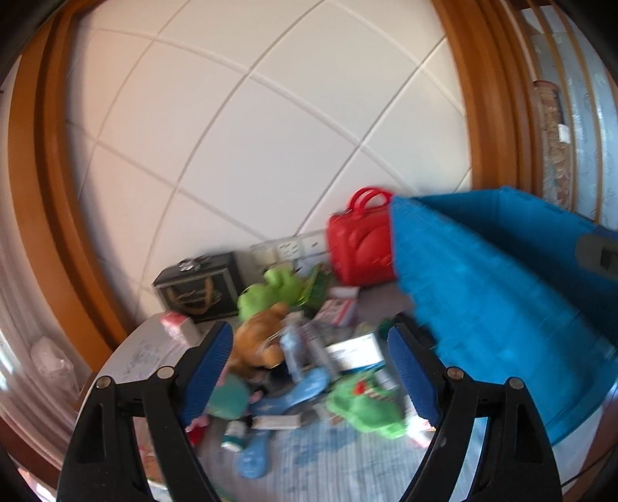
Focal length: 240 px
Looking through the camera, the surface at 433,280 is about 366 millimeters away.
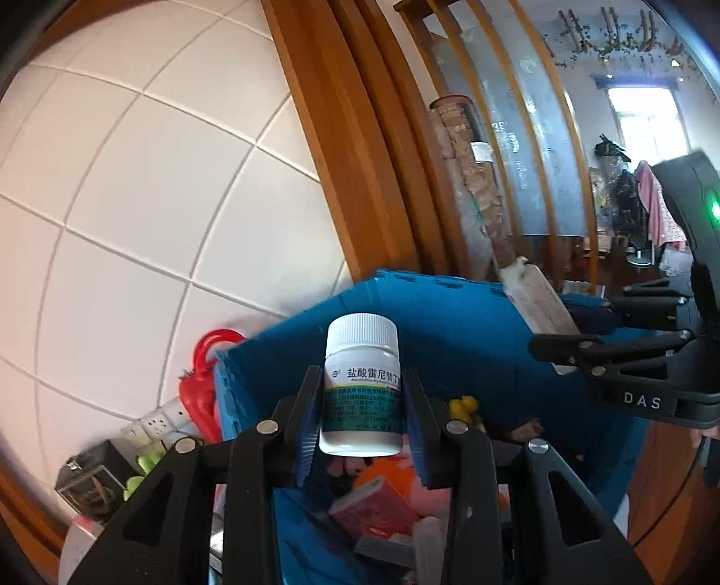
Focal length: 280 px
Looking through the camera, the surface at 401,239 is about 808 millimeters away.
